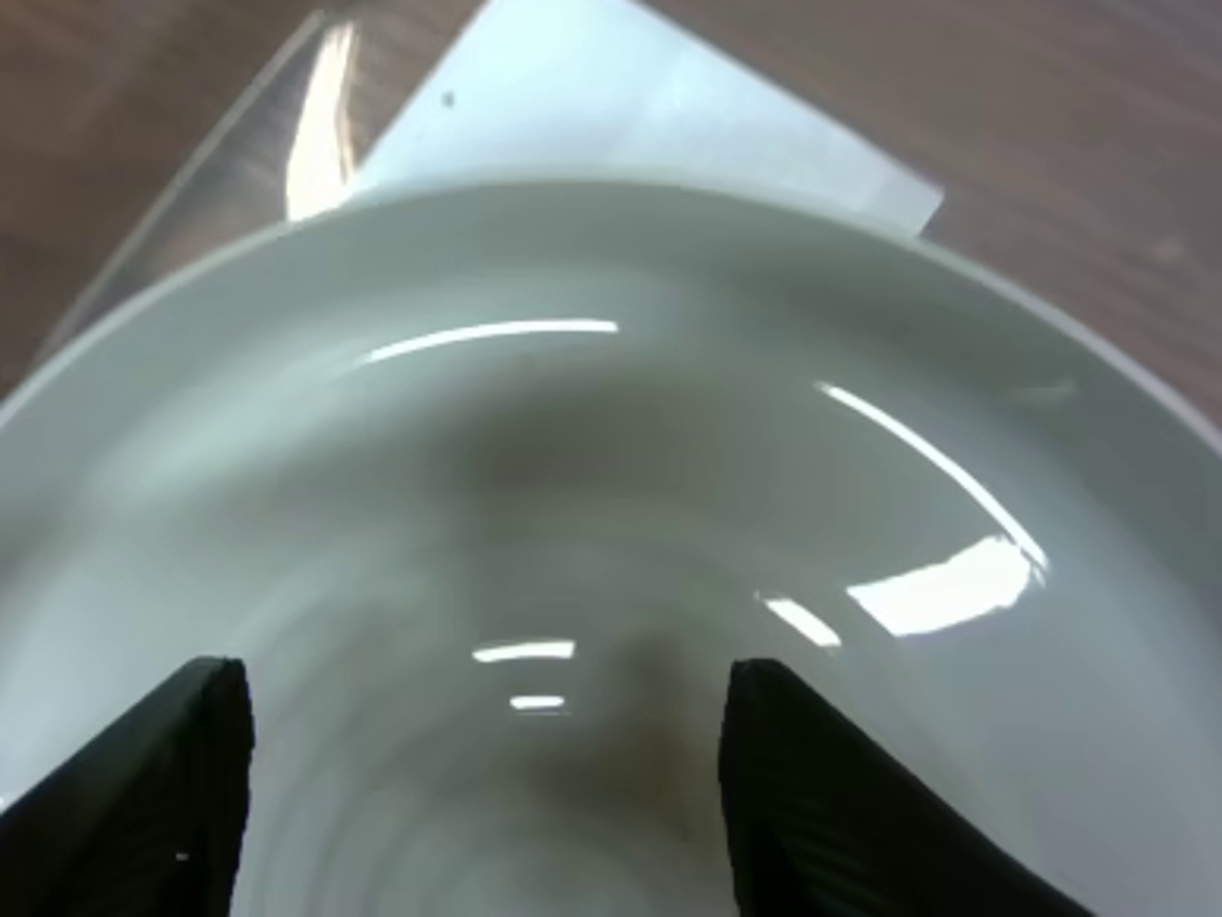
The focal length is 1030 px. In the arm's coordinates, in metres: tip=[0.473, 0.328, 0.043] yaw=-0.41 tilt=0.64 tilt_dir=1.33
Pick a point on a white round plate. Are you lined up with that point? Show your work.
White round plate: pixel (530, 445)
Going straight down, the gripper lands at: (513, 669)
Gap right in the picture ≈ 0.002 m
Gap up in the picture ≈ 0.030 m
Picture right, in the arm's axes = (cos(yaw), sin(yaw)) = (cos(-0.41), sin(-0.41)) = (0.917, -0.399)
Picture up, in the arm's axes = (-sin(yaw), cos(yaw)) = (0.399, 0.917)
Move = gap right · picture right + gap up · picture up = 0.002 · (0.917, -0.399) + 0.030 · (0.399, 0.917) = (0.014, 0.027) m
Goal = tip + move = (0.473, 0.328) + (0.014, 0.027) = (0.487, 0.355) m
Distance to move = √(0.014² + 0.027²) = 0.030 m
Lined up (within 0.02 m)? 0.030 ≥ 0.02, so no
